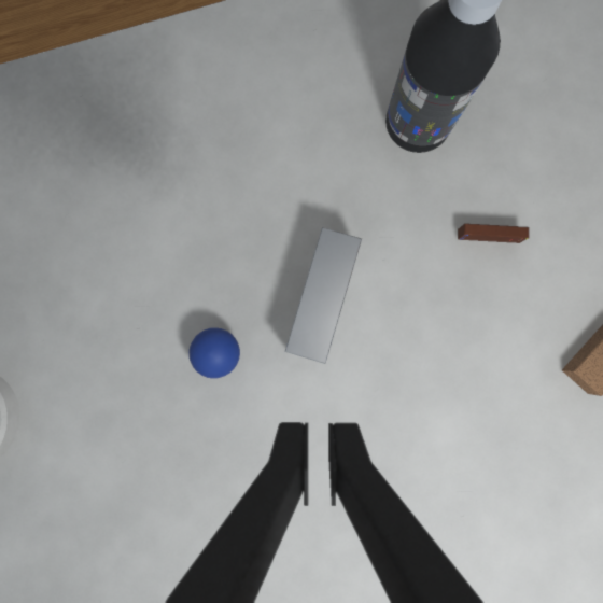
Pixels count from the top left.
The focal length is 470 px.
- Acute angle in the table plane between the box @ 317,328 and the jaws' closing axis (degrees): 73 degrees
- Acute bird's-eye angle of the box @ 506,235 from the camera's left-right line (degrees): 4 degrees
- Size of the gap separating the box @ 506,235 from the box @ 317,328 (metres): 0.09 metres
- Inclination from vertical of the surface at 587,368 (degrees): 89 degrees
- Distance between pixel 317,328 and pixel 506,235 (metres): 0.18 metres
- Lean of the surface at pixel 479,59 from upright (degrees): 28 degrees
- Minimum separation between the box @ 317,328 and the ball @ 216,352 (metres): 0.04 metres
